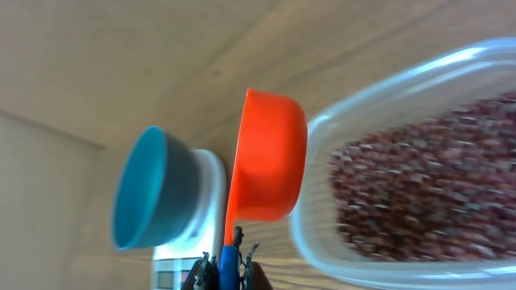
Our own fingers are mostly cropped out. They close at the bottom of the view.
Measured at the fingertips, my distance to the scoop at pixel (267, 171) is 44 mm.
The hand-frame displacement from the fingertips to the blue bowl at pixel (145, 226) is 105 mm to the left, 146 mm down and 224 mm forward.
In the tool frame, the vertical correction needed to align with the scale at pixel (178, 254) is 231 mm down.
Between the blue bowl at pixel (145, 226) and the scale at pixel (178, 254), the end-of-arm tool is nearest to the blue bowl.
